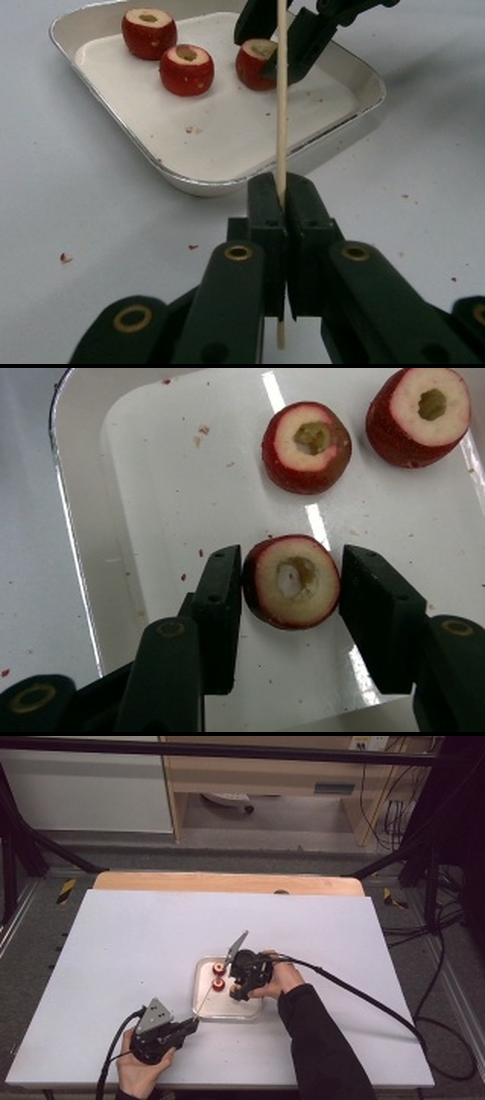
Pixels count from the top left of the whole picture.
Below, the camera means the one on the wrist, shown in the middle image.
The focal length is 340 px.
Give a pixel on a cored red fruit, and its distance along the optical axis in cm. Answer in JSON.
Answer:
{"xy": [292, 580], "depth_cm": 8.5}

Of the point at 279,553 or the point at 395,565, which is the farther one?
the point at 395,565

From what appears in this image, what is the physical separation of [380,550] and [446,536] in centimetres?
2.4

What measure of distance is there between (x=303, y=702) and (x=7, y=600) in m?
0.11

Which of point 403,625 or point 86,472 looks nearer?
point 403,625

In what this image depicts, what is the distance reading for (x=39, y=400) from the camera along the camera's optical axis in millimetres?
135

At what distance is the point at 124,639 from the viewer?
0.12 metres

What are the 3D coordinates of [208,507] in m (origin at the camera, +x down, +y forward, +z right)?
(-0.015, 0.122, -0.012)

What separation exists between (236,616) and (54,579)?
0.08 metres

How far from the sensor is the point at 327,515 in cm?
11.8

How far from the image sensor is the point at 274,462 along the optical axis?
10.4cm

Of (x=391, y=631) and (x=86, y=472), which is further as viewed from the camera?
(x=86, y=472)

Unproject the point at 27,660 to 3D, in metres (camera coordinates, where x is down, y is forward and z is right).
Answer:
(0.040, 0.126, -0.078)

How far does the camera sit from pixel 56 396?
11.4 cm

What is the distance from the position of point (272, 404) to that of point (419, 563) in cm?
7.8

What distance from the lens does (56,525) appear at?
13.0 centimetres

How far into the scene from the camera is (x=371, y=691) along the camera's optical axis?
112 millimetres

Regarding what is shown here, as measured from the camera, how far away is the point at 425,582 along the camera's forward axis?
0.11 meters
